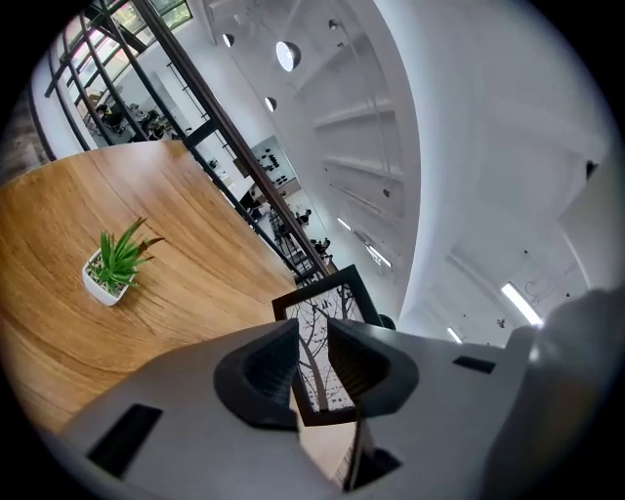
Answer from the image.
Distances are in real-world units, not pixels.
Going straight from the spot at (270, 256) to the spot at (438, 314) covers 5.61 metres.
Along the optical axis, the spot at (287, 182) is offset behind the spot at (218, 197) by 5.30 metres.
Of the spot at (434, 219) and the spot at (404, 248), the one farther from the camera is the spot at (404, 248).
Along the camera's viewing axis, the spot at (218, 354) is 0.05 metres out.
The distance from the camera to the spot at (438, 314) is 3.69 metres.
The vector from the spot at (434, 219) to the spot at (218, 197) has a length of 2.24 metres.
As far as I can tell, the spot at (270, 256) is 0.80 metres from the camera.
